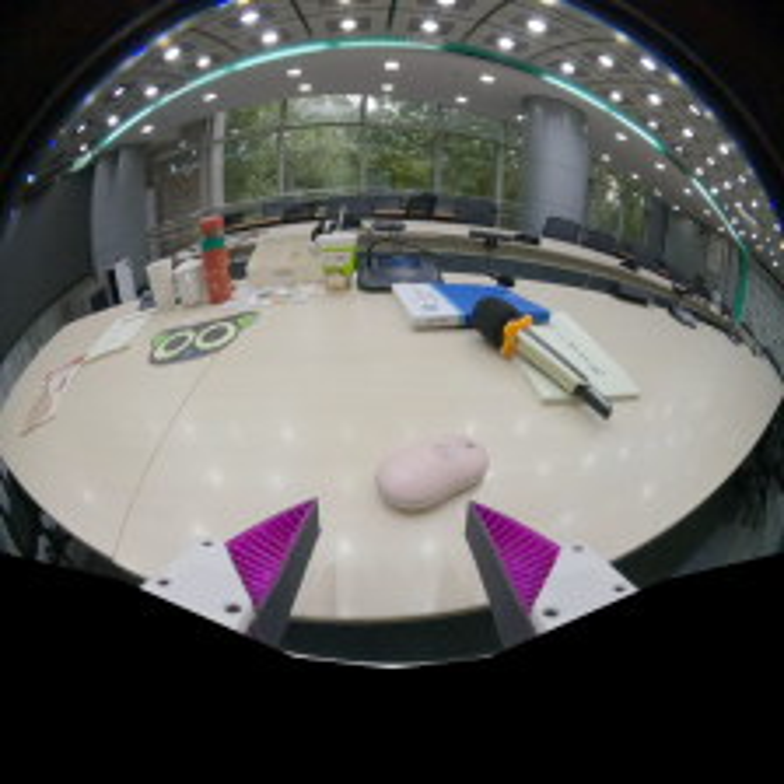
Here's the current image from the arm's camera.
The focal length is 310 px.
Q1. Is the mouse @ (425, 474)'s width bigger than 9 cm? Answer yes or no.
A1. no

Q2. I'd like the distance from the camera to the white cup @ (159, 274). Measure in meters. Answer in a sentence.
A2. The distance between the lens and the white cup @ (159, 274) is 0.563 m.

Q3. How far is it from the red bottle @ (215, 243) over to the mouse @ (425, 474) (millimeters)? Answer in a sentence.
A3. The vector from the red bottle @ (215, 243) to the mouse @ (425, 474) has a length of 684 mm.

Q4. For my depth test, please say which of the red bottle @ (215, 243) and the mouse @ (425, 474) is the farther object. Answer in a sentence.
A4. Of the red bottle @ (215, 243) and the mouse @ (425, 474), the more distant from the viewpoint is the red bottle.

